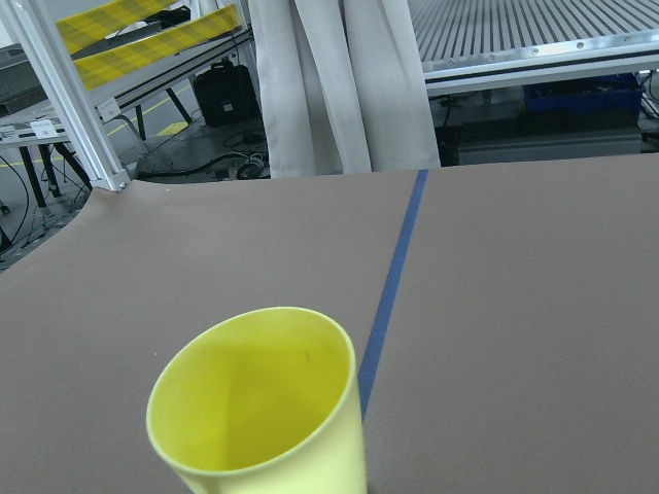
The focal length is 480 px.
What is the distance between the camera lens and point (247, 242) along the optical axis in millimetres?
440

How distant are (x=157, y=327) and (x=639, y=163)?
1.405 ft

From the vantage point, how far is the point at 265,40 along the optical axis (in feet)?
3.024

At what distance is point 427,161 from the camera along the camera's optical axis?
3.247ft

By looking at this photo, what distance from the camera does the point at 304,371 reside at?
8.21 inches

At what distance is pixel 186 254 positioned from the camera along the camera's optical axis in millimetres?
442

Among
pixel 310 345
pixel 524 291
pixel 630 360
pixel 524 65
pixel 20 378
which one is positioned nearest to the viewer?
pixel 310 345

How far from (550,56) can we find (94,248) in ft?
2.717

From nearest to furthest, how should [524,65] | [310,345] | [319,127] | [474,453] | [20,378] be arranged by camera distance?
[310,345], [474,453], [20,378], [524,65], [319,127]

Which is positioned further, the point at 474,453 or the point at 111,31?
the point at 111,31

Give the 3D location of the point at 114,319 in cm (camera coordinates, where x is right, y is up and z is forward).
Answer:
(-16.9, -5.5, 37.6)

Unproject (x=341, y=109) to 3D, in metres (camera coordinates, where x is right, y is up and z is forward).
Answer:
(0.022, 0.275, 0.940)

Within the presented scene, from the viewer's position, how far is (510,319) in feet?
0.957

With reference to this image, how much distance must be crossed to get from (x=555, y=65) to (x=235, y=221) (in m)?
0.728

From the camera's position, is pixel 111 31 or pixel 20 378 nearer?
pixel 20 378

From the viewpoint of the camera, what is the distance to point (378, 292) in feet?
1.113

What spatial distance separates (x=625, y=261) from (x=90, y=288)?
1.390 feet

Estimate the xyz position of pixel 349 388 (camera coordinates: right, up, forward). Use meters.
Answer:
(0.006, -0.045, 0.157)

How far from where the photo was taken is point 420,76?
2.969 ft

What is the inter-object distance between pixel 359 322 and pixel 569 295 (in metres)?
0.133

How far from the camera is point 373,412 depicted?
254mm

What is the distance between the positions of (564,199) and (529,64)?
23.86 inches

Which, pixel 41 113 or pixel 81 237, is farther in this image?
pixel 41 113
